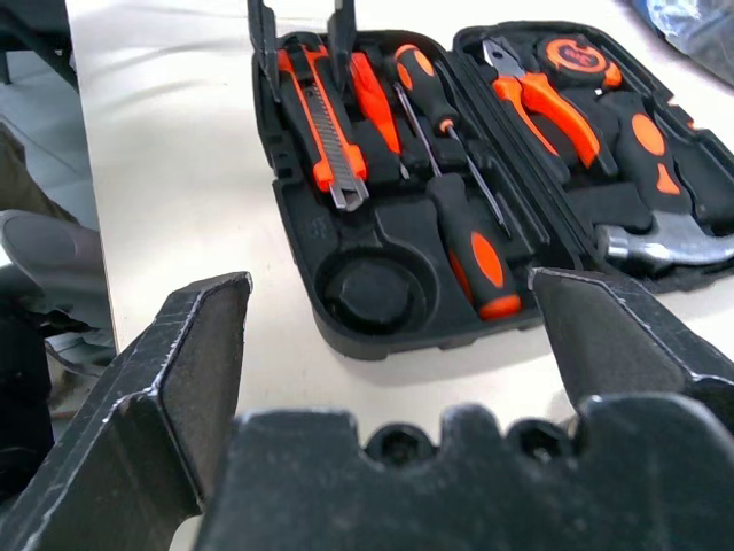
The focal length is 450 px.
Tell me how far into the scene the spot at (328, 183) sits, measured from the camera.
about 0.237 m
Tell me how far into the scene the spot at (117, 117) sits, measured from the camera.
about 0.292 m
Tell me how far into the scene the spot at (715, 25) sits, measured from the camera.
about 0.367 m
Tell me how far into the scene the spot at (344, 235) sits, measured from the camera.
about 0.235 m
